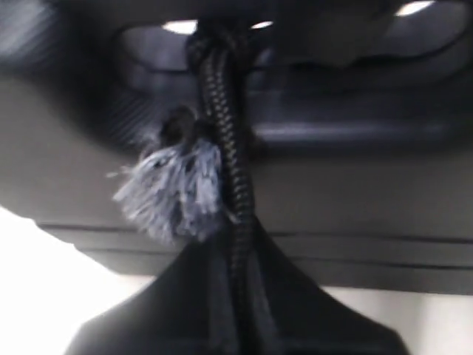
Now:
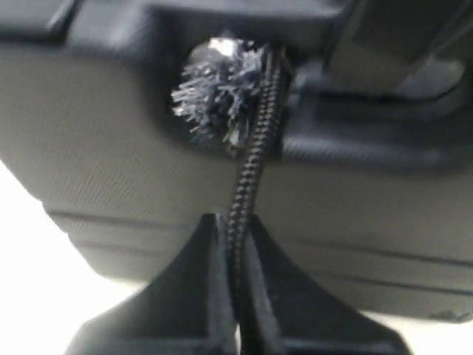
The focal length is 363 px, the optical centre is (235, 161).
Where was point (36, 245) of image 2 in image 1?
[64, 249]
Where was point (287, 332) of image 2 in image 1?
on the gripper
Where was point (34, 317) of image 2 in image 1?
[67, 320]
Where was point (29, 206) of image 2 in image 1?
hidden
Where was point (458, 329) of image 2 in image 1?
out of view
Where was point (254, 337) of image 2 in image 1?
on the gripper
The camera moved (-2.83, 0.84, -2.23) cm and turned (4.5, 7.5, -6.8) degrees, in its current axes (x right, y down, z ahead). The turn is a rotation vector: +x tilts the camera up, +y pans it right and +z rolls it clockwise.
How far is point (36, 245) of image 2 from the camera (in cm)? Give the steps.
Match in image 1: (64, 249)
Lens distortion: small
Corrected for the turn = (64, 249) rotated by (-4.5, -7.5, 6.8) degrees = (-15, 262)
Disparity in x = -15 - 36 = -51 px
Pixels from centre = -15 - 235 = -250 px
Depth = (focal length · move right - pixels from centre · move ahead) / disparity = (363 · (-2.83) - (-250) · (-2.23)) / (-51) = (-1027.29 - 557.5) / (-51) = -1584.79 / (-51) = 31.1 cm
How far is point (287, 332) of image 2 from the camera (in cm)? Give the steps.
Match in image 1: it moves with the camera, so can't triangulate
Depth ≈ 5.5 cm
